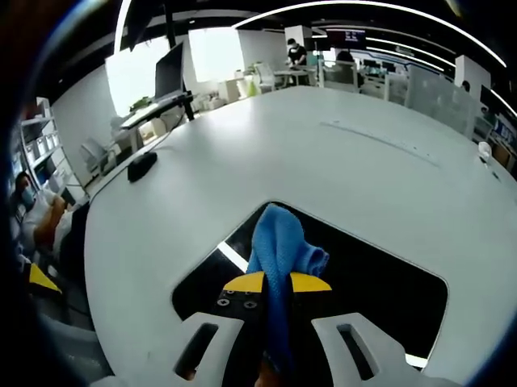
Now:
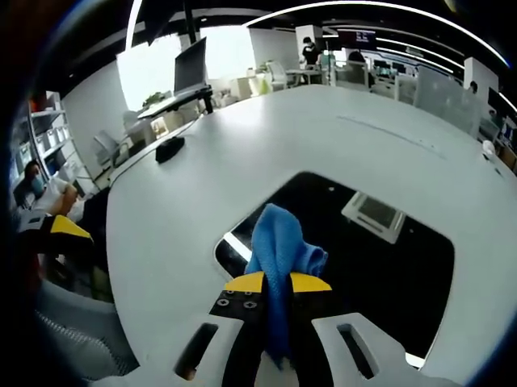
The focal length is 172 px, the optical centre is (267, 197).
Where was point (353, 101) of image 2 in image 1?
[340, 104]
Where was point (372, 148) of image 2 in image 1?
[359, 162]
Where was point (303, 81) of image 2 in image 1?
[291, 82]
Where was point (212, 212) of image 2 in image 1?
[171, 250]
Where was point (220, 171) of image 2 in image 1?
[184, 197]
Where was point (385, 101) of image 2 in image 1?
[375, 102]
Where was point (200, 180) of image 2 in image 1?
[164, 207]
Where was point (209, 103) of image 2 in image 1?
[190, 110]
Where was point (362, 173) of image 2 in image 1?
[343, 199]
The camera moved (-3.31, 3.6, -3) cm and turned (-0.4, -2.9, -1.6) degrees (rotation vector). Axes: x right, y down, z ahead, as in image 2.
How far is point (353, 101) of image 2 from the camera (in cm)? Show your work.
In image 1: (340, 104)
Lens distortion: too large to triangulate
Depth by eye ≈ 51.6 cm
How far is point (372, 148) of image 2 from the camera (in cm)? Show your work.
In image 1: (359, 162)
Lens distortion: too large to triangulate
Depth by eye ≈ 25.6 cm
